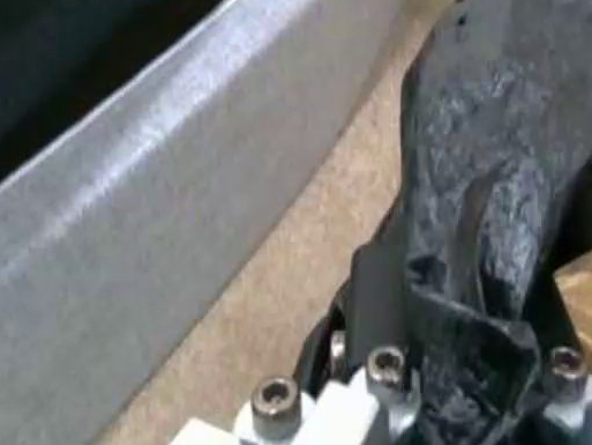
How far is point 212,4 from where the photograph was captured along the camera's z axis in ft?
1.478

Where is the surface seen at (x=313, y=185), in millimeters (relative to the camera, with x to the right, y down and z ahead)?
(22, -29, 597)

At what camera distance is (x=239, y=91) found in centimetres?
44.8

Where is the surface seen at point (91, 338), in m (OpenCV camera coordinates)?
(-0.143, 0.062, 0.430)

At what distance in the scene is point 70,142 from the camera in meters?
0.391

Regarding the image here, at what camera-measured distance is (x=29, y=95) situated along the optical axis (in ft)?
1.200

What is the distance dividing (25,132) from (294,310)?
0.803 feet

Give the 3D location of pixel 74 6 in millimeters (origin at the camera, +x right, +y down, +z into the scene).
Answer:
(-130, -98, 366)

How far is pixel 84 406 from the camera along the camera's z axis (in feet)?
1.490

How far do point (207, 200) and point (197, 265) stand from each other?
4.8 centimetres

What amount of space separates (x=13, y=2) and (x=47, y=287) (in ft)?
0.426

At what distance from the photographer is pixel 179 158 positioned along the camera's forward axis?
0.426 metres

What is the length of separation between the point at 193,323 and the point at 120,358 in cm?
7.4

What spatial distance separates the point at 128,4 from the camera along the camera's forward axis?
39.5 centimetres

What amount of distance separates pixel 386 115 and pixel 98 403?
1.214 ft

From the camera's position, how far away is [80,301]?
0.408 metres

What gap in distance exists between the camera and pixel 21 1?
340mm

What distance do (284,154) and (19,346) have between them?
0.802 feet
